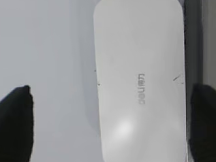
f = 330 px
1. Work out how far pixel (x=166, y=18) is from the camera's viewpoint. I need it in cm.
~23.0 centimeters.
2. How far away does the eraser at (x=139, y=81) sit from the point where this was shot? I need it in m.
~0.244 meters.
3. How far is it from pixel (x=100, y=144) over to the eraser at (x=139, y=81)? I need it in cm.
~7.4 centimeters.
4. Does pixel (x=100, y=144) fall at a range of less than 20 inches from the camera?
Yep.
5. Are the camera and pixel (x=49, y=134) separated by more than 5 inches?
Yep.
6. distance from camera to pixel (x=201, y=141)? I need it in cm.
~11.1 centimeters.
